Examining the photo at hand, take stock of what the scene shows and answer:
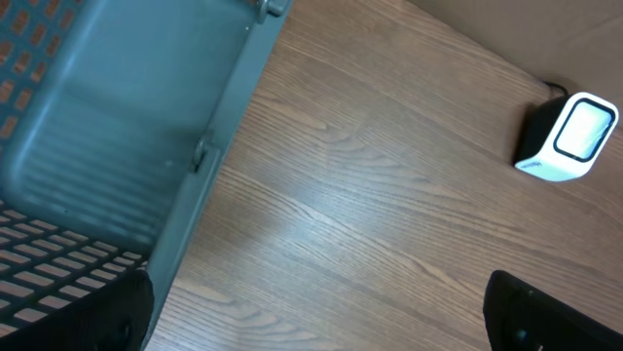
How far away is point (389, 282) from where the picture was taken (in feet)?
1.578

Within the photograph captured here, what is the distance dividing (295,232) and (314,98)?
0.203 metres

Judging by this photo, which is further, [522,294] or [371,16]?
[371,16]

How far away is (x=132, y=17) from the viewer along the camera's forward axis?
17.29 inches

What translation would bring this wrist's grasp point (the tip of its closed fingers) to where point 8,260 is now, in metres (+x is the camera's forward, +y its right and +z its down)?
(0.184, -0.271, 0.041)

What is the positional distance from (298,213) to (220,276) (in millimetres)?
140

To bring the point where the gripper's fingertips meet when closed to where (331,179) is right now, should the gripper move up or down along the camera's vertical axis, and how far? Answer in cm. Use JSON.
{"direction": "up", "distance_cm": 2.9}

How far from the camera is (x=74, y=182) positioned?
0.414 m

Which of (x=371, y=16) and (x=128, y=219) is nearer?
(x=128, y=219)

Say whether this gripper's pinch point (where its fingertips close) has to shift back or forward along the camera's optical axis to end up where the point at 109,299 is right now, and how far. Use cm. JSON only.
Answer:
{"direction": "back", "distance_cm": 1.9}

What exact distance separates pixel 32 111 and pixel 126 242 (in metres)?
0.206

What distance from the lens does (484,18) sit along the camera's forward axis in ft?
1.632

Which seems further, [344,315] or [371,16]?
[371,16]

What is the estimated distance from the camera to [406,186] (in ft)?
1.631

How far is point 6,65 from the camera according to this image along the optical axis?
348mm

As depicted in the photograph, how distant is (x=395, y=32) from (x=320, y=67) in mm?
142

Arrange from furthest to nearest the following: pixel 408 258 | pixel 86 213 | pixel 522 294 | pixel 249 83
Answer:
1. pixel 408 258
2. pixel 86 213
3. pixel 249 83
4. pixel 522 294

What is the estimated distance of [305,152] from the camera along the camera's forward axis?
1.557ft

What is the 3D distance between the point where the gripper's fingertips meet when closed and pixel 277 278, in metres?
0.379

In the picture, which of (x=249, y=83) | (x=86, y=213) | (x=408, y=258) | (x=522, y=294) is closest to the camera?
(x=522, y=294)

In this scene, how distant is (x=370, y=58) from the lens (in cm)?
50.4

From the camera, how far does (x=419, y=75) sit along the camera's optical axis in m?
0.515

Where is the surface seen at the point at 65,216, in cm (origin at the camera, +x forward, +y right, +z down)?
(40.9, -32.5, 5.3)

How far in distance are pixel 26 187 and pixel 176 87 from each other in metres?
0.230

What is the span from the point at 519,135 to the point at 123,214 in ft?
2.072

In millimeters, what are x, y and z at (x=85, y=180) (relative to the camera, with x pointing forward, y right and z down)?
(416, -304, 6)

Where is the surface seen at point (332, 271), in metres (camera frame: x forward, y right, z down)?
(0.468, 0.027, 0.140)
